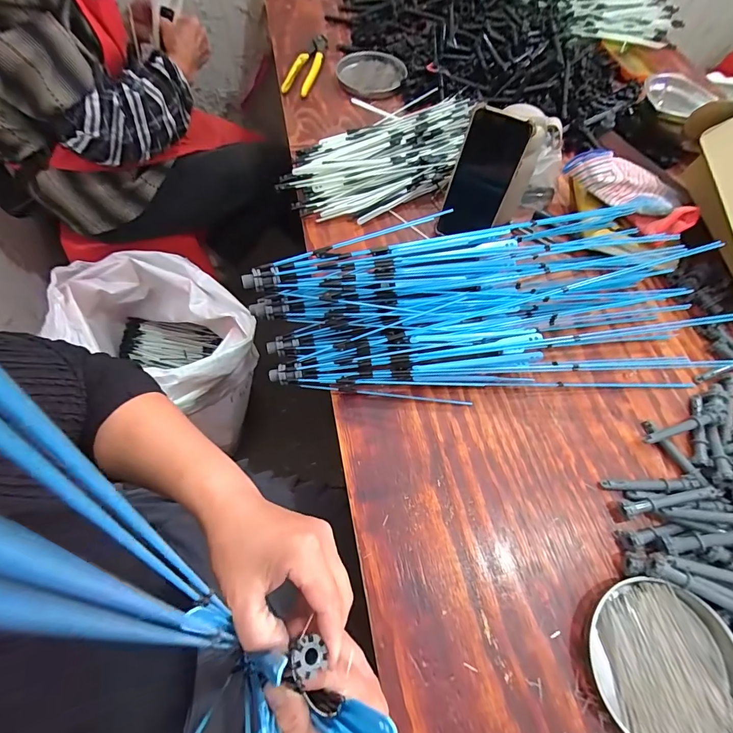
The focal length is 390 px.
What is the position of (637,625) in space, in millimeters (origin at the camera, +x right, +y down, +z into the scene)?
(247, 236, 356)

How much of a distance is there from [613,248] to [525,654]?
447 millimetres

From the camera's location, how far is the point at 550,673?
0.346m

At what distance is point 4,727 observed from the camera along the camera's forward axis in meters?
0.166

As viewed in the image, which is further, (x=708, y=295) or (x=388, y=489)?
(x=708, y=295)

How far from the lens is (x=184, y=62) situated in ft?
2.451

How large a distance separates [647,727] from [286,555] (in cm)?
35.0

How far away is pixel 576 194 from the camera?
2.123 ft

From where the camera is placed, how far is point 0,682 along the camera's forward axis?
169mm

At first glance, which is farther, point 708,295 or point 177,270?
point 177,270

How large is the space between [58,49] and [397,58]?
560mm

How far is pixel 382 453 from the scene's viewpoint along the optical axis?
42.8 centimetres

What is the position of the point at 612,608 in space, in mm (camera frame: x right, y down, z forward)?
(229, 225, 363)

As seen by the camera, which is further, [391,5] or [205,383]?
[391,5]

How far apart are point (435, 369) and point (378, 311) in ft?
0.302

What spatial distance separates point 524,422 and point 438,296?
177mm

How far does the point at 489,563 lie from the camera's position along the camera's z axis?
1.266 ft

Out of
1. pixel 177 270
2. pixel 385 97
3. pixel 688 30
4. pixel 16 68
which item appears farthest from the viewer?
pixel 688 30

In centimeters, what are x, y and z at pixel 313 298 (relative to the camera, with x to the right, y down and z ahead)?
(-5.8, -7.4, 42.5)

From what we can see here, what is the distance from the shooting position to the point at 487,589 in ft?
1.235

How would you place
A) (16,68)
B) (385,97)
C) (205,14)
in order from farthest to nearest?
(205,14) → (385,97) → (16,68)

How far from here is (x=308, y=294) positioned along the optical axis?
1.377 ft

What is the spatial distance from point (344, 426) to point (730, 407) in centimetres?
45.1
